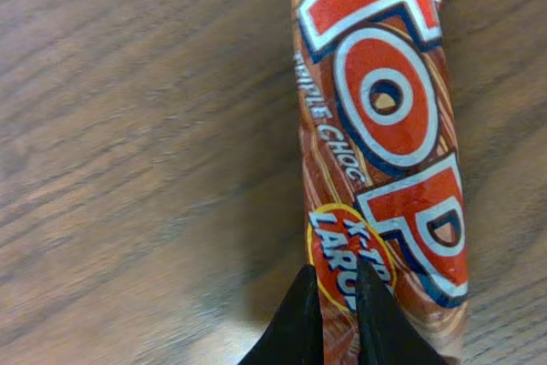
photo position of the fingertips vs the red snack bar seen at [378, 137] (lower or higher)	lower
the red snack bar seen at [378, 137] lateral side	right
